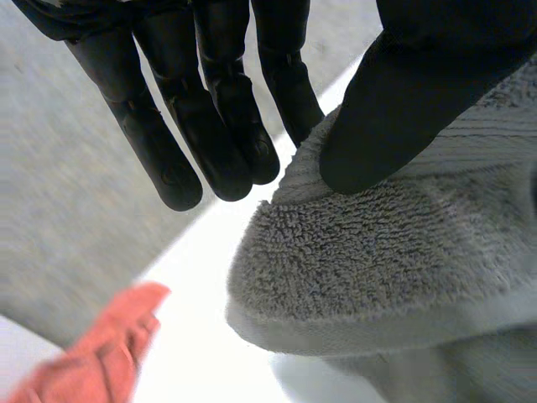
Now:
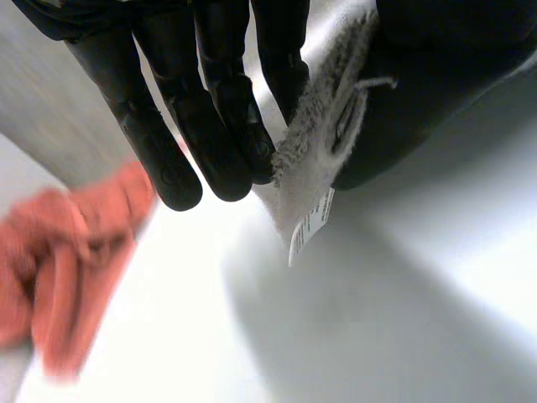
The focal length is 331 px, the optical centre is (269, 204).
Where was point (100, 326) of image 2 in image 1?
out of view
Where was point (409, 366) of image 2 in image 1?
out of view
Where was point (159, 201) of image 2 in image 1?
[140, 380]
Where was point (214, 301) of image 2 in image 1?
out of view
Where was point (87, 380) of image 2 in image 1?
out of view
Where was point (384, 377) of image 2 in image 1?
out of view
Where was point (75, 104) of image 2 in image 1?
[49, 252]
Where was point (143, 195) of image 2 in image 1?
[123, 371]
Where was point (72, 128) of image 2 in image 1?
[47, 275]
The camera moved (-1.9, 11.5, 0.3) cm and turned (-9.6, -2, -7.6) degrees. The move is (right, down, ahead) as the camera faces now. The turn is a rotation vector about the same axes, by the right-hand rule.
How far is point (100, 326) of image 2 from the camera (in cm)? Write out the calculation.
In image 1: out of view, so can't triangulate
Estimated depth: about 27.4 cm
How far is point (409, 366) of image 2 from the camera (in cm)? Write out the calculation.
In image 1: out of view, so can't triangulate
Estimated depth: about 12.9 cm
